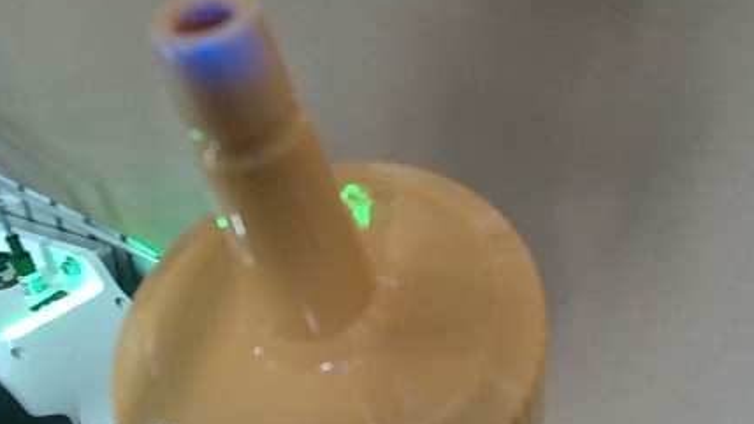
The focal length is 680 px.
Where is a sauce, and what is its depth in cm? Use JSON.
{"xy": [329, 375], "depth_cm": 8.4}
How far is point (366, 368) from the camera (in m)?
0.084
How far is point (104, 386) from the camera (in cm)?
52.6
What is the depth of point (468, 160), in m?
0.340
